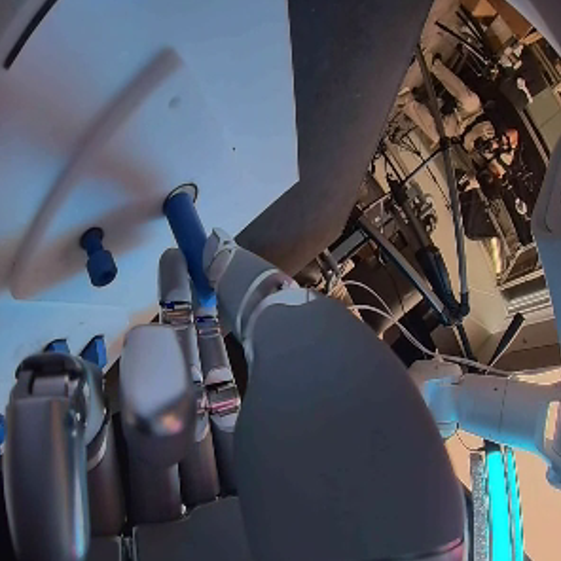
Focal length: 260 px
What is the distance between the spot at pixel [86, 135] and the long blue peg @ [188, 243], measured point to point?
0.067 metres

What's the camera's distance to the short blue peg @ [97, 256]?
0.098 metres

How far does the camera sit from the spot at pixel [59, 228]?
0.086 metres

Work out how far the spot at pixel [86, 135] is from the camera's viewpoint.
0.074 metres

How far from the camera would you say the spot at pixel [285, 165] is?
0.213 metres

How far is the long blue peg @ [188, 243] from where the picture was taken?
0.129 metres

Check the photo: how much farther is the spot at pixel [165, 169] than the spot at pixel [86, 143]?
0.041 metres

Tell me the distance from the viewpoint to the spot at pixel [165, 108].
0.092 metres

